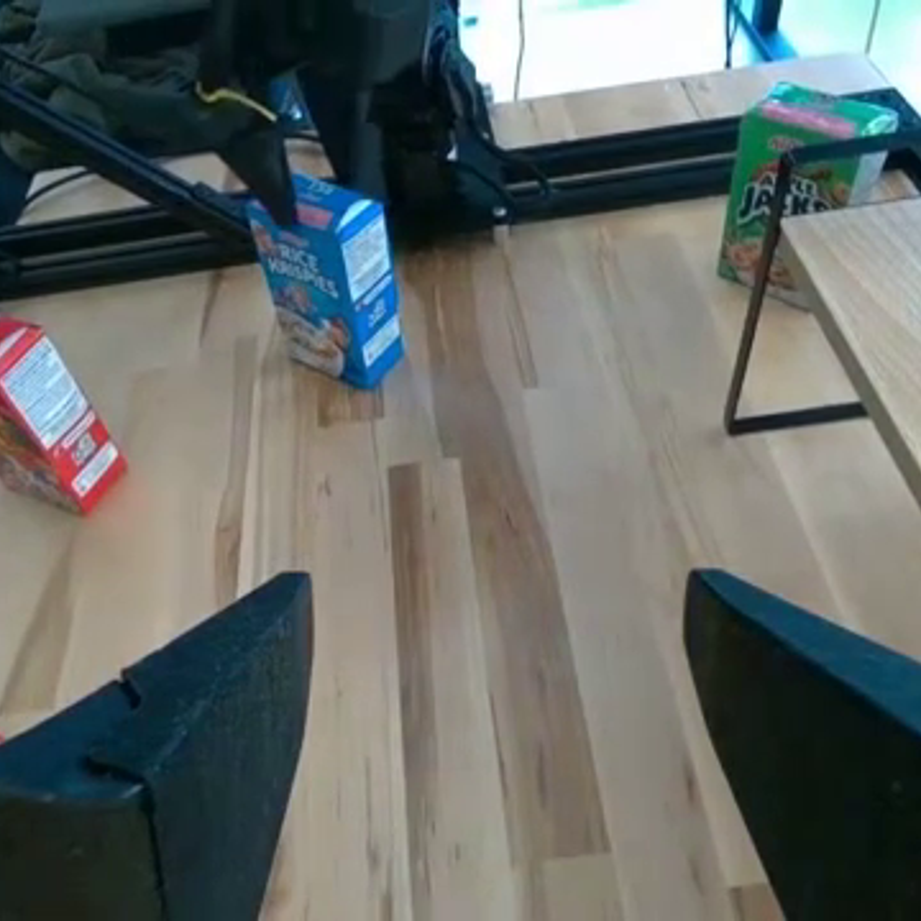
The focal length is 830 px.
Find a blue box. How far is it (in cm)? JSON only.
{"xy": [326, 257], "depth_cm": 47.1}
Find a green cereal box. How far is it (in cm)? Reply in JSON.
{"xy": [804, 116], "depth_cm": 47.0}
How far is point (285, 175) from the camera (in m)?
0.429
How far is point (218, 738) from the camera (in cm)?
7.2
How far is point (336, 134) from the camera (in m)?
0.469
